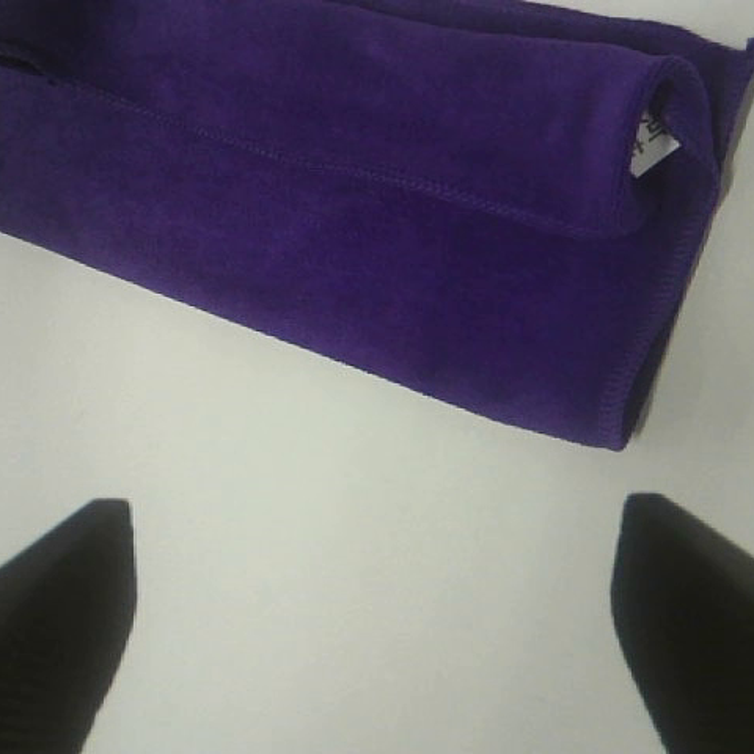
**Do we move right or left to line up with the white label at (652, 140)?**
right

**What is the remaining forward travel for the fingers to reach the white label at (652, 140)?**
approximately 14.2 centimeters

